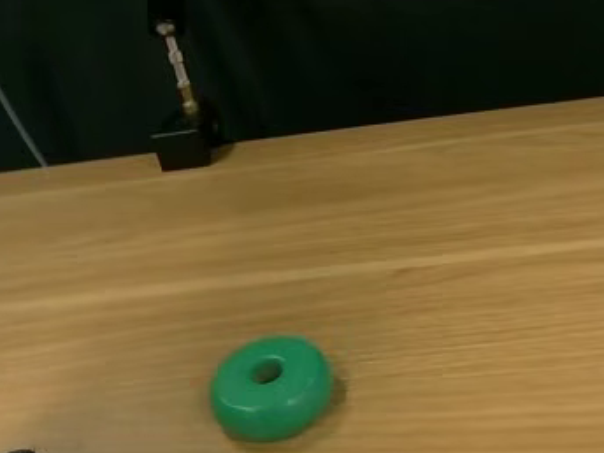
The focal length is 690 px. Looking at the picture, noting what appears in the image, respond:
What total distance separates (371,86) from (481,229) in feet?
1.046

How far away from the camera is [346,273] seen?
420mm

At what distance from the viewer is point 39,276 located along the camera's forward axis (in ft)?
1.640

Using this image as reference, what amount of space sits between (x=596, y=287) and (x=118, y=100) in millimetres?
562

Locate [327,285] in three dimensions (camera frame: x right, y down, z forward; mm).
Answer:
(16, 36, 413)

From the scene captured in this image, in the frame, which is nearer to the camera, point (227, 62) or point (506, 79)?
point (506, 79)

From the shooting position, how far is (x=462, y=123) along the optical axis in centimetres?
58.1

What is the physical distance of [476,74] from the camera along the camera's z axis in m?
0.682

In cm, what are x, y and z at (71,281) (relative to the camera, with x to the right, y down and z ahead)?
(-15.6, 3.8, 48.2)

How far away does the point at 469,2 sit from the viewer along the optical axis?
649 millimetres

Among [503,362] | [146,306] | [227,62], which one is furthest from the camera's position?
[227,62]

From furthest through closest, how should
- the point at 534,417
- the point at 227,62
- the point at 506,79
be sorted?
the point at 227,62
the point at 506,79
the point at 534,417

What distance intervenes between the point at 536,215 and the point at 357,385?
0.182m

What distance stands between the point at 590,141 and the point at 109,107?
1.652 ft

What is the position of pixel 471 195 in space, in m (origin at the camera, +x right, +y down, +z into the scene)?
(0.119, -0.022, 0.470)

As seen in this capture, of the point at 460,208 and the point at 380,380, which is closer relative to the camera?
the point at 380,380

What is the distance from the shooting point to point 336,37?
0.692 meters

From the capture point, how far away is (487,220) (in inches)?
17.23

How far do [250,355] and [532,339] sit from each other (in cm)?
14.1

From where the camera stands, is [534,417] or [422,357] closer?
[534,417]

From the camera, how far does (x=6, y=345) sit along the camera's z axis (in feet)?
1.414

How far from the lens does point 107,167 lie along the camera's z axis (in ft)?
2.155

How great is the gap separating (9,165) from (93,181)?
9.57 inches
